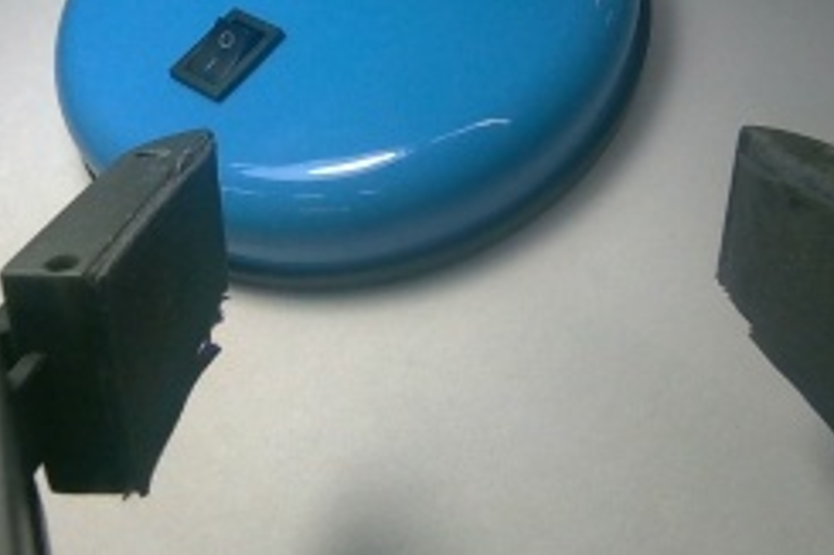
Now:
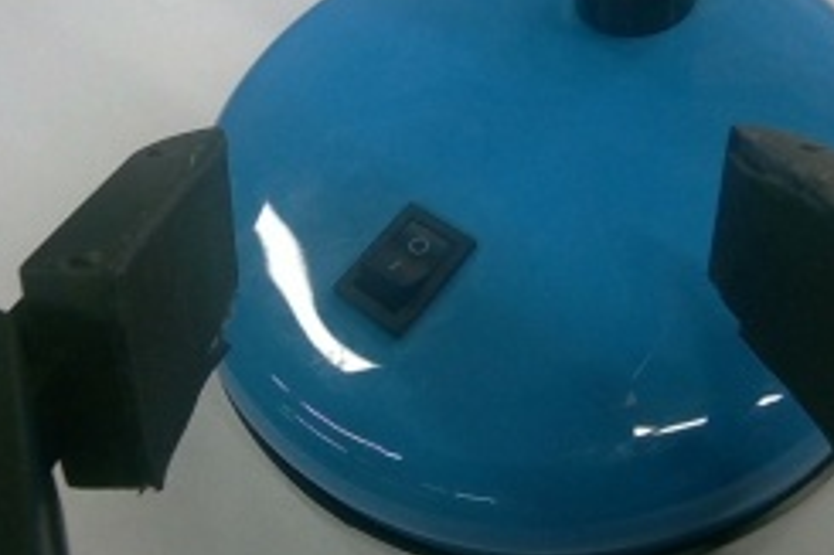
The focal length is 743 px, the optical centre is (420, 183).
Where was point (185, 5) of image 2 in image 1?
out of view
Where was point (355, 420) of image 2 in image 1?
hidden
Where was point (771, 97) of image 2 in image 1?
out of view
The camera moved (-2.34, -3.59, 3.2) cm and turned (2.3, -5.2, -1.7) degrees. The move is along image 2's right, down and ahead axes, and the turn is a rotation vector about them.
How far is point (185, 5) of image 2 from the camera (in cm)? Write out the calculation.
Same point in image 1: out of view, so can't triangulate
Depth: about 22.0 cm
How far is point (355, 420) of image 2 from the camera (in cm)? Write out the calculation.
Same point in image 1: hidden, so can't triangulate
Depth: about 11.5 cm
